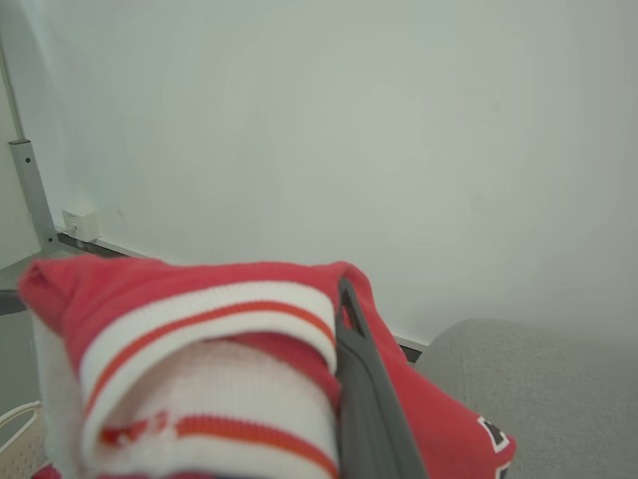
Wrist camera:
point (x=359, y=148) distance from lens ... 64 cm
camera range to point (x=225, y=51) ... 66 cm
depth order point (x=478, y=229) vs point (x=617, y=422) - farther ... point (x=478, y=229)
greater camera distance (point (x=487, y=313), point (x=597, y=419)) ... point (x=487, y=313)
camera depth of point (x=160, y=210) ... 88 cm
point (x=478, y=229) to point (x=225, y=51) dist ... 60 cm
